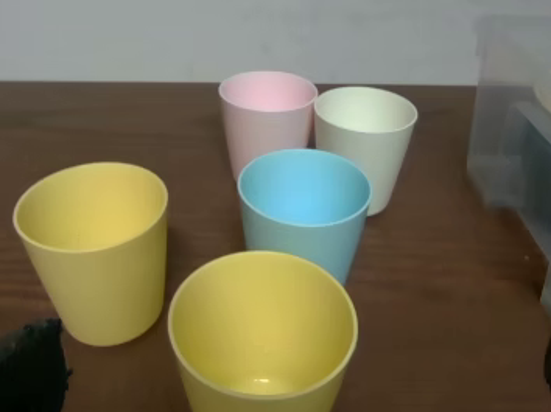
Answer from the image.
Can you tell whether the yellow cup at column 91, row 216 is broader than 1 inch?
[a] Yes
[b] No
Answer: a
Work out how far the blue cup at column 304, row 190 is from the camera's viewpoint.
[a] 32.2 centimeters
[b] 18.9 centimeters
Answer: a
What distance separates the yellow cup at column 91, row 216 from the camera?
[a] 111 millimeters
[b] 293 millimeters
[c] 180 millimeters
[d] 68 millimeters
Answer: b
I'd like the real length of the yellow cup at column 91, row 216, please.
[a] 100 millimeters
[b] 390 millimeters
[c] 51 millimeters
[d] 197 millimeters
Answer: a
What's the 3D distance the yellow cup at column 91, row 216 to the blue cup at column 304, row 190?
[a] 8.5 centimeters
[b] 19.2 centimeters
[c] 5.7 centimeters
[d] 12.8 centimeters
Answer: d
